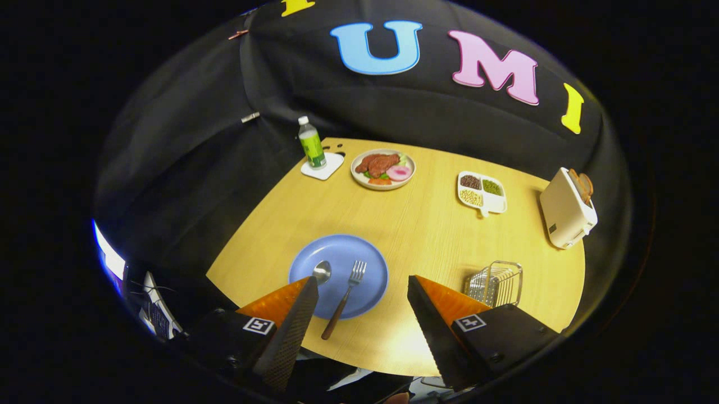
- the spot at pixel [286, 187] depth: 58.5 cm
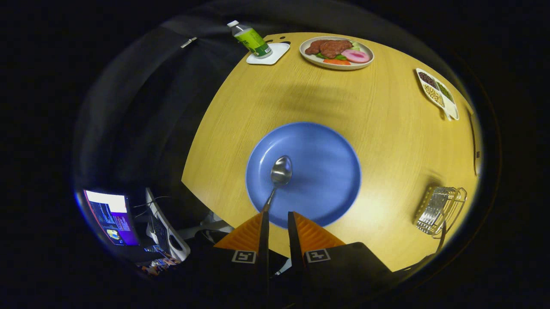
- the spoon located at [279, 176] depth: 25.9 cm
